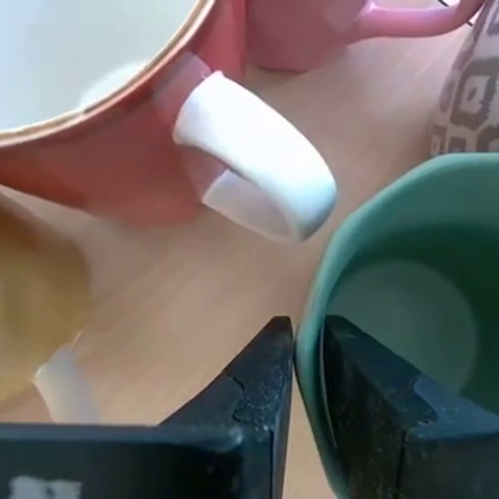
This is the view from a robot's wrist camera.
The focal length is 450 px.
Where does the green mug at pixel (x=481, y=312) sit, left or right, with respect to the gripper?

right

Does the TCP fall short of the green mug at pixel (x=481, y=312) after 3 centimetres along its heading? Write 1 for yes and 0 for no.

1

